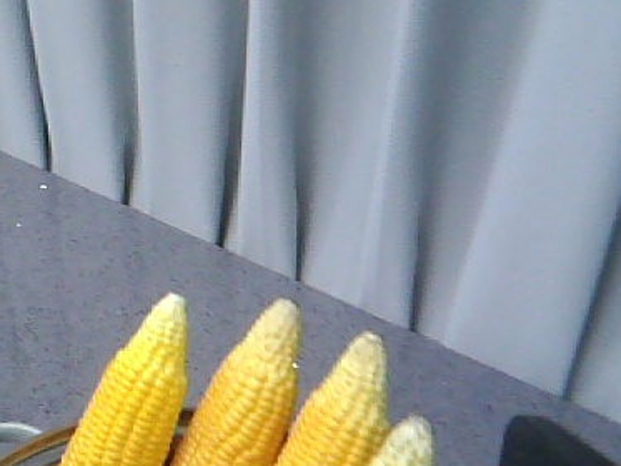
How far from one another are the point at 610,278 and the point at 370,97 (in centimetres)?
22.5

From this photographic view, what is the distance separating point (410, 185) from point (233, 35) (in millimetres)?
207

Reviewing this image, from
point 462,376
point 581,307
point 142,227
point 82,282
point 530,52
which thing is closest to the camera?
point 530,52

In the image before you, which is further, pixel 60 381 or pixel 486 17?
pixel 60 381

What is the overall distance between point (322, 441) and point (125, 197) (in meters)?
0.584

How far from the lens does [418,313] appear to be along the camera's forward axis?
2.367 ft

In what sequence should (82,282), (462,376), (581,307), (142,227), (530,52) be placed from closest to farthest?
(530,52), (581,307), (462,376), (82,282), (142,227)

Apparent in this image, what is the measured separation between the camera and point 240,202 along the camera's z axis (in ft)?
2.539

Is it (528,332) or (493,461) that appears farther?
(528,332)

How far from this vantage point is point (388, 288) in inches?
28.31

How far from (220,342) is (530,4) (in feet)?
1.145

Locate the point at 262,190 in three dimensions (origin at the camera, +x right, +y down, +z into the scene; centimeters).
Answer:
(-4.3, -3.8, 74.4)

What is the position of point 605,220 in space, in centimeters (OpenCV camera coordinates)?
(19.8, -0.8, 58.1)

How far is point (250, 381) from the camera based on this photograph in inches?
14.68

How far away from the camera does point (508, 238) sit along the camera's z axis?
24.86 inches

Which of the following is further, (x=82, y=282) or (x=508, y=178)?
(x=82, y=282)

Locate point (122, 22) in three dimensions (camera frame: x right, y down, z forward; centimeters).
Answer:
(-18.0, -20.2, 78.9)

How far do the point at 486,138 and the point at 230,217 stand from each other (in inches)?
11.25

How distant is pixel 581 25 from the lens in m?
0.542

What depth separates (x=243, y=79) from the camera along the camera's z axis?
742 mm

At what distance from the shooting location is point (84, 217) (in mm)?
849

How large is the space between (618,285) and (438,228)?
0.456 ft

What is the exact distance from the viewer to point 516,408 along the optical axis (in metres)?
0.651
